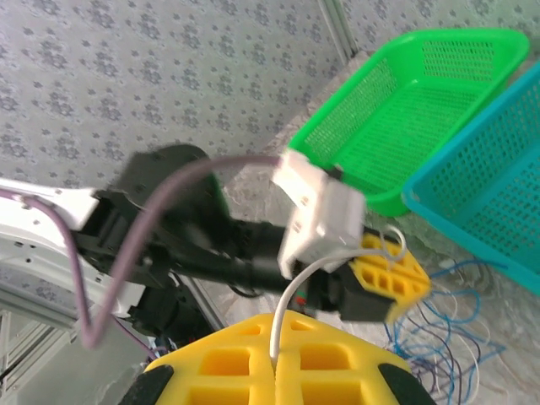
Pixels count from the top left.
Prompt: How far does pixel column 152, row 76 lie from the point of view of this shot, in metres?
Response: 0.693m

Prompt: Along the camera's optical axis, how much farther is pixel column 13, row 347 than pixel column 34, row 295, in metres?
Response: 0.142m

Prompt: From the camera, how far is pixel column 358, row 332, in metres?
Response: 0.449m

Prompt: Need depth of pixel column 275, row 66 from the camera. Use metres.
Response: 0.843m

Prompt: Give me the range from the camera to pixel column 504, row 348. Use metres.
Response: 0.360m

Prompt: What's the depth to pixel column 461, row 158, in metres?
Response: 0.433m

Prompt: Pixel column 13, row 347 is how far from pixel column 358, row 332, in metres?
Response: 0.918m

